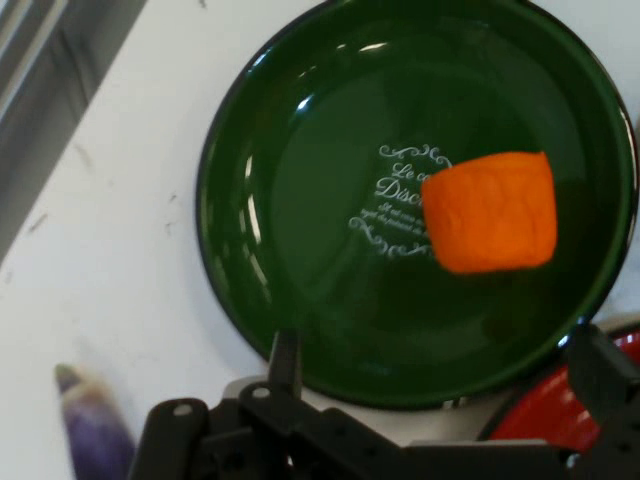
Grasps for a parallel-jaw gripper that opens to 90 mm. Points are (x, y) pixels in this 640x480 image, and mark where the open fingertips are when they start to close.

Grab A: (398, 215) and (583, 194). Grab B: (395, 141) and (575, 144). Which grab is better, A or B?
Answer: A

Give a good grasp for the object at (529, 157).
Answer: [[405, 231], [579, 211]]

